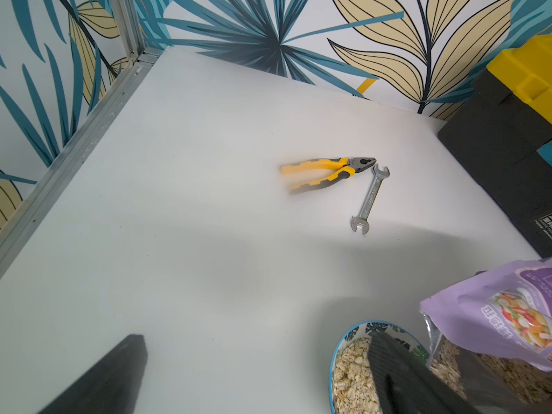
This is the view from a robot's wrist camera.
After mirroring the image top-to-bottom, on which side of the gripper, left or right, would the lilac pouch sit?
Right

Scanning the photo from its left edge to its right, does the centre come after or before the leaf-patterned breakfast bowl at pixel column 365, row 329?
Before

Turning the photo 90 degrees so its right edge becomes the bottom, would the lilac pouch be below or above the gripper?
Below

